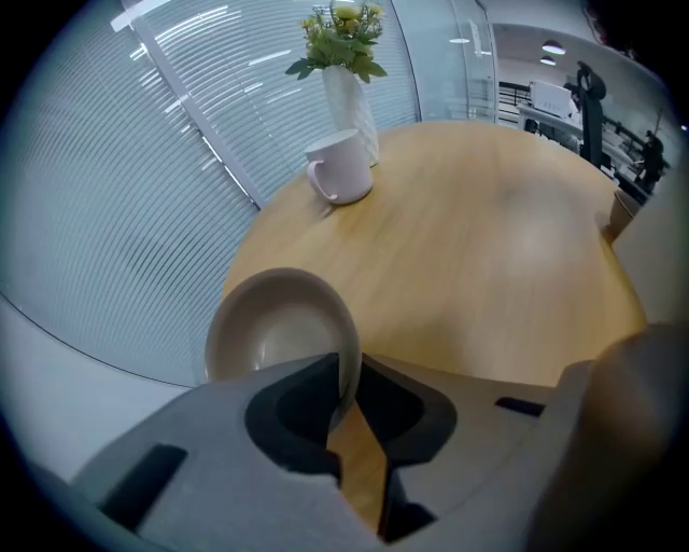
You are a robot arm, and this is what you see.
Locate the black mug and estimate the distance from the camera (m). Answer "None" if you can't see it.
None
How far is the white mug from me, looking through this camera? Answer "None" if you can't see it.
0.189m.
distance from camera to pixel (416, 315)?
0.120m.
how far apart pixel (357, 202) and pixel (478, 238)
0.170m.
